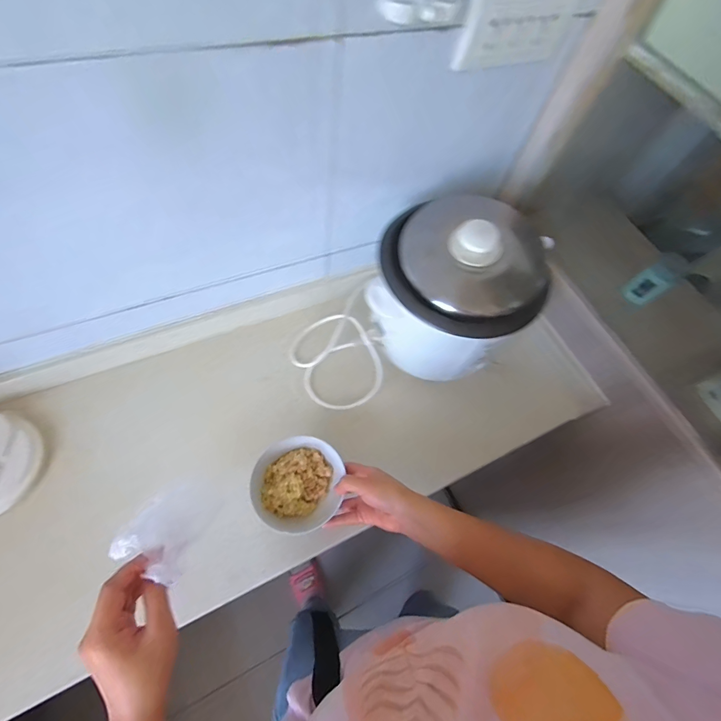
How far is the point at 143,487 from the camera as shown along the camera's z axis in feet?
1.991

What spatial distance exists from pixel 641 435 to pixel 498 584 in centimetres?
38.8

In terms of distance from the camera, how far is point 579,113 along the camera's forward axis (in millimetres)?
539

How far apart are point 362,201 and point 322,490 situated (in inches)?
17.05

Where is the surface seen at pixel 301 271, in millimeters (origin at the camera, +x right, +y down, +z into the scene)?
(-100, -152, 636)

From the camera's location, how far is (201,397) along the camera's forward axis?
0.682 metres

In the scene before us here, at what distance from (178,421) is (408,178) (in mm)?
563

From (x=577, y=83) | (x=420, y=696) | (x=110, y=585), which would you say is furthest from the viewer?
(x=577, y=83)

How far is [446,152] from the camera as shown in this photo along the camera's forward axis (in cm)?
58.4

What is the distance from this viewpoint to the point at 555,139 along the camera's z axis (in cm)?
57.4

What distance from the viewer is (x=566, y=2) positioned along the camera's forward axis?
42.9 centimetres

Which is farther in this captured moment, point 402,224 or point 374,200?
point 374,200

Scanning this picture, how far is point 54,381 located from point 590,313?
84.4cm

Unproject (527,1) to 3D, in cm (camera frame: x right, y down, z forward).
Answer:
(18.0, -38.6, 40.6)

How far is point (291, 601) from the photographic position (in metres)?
1.175

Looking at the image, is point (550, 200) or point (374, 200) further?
point (550, 200)

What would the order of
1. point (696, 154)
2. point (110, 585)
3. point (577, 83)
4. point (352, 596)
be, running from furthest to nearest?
point (352, 596) > point (696, 154) > point (577, 83) > point (110, 585)

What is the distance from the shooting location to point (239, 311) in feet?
2.103

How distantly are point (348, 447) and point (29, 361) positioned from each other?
54.4cm

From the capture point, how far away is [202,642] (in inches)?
38.15

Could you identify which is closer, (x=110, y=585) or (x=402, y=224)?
(x=110, y=585)

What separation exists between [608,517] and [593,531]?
53mm

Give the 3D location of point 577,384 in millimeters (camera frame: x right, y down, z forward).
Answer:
(388, 43, 667)
